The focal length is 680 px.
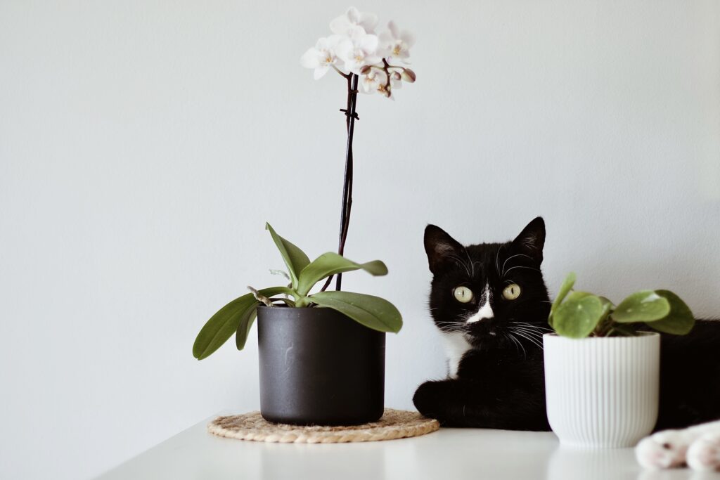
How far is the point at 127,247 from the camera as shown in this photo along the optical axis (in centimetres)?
132

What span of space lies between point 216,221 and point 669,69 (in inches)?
35.2

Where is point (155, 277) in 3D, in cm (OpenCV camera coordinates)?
(-40, 7, 132)

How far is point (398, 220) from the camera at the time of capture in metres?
1.29

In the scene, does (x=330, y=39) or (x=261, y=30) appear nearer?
(x=330, y=39)

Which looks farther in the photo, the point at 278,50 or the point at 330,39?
the point at 278,50

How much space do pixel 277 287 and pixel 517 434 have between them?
409 millimetres

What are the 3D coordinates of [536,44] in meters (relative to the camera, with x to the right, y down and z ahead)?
(0.33, -0.37, 1.28)

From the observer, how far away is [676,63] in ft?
4.09

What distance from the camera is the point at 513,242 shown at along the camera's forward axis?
1.09m

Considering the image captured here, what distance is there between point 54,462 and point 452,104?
40.6 inches

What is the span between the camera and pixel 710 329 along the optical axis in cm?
101

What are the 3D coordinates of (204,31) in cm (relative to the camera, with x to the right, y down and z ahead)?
(-31, -41, 134)

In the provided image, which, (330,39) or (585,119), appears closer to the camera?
(330,39)

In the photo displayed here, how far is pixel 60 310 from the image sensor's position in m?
1.32

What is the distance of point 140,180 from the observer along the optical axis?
52.5 inches

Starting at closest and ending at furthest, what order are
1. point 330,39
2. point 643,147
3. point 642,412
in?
point 642,412, point 330,39, point 643,147

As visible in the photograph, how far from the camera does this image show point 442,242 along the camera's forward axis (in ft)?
3.71

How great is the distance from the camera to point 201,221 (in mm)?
1320

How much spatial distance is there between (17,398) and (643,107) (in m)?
1.31

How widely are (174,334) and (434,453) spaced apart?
647mm

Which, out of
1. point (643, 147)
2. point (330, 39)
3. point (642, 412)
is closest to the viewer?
point (642, 412)

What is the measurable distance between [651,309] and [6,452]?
1199 millimetres
